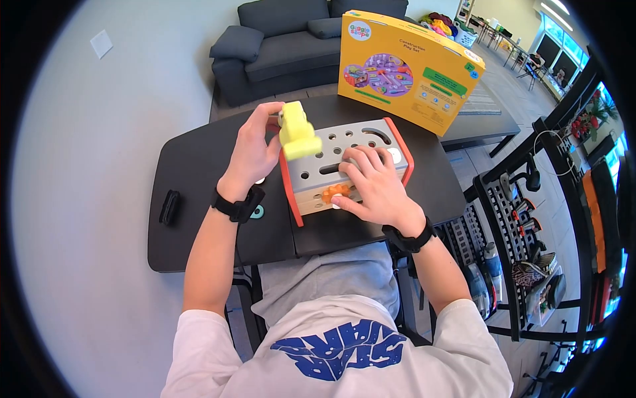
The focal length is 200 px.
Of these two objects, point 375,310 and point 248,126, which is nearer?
point 248,126

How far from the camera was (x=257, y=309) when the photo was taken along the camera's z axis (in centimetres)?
46.5

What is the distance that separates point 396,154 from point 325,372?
14.98 inches

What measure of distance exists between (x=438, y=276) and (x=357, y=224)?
247 mm

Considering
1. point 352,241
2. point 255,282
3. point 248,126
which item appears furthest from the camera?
point 255,282

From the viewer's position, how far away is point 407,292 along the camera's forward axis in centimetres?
56.3

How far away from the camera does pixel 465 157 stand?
1329mm

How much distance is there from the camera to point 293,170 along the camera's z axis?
1.166 ft

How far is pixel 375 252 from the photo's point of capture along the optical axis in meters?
0.511

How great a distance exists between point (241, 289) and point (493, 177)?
115.8cm

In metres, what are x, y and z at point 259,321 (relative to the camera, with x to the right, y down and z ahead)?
(-0.190, 0.392, 0.553)

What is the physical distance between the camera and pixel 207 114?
54.89 inches

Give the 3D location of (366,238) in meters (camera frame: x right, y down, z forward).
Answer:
(0.123, 0.099, 0.500)

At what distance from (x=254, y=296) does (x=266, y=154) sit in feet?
1.678

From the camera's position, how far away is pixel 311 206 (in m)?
0.400

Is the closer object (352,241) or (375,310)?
(375,310)

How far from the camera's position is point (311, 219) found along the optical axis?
478 mm

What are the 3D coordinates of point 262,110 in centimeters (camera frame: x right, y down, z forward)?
(-7.8, -12.3, 25.8)

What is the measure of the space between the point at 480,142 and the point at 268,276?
5.335ft

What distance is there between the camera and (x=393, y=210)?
31.8cm

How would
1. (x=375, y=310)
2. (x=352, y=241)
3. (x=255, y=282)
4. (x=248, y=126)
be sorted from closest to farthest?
1. (x=248, y=126)
2. (x=375, y=310)
3. (x=352, y=241)
4. (x=255, y=282)

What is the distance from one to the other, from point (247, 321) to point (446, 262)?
0.601 metres

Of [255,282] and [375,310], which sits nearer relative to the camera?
[375,310]
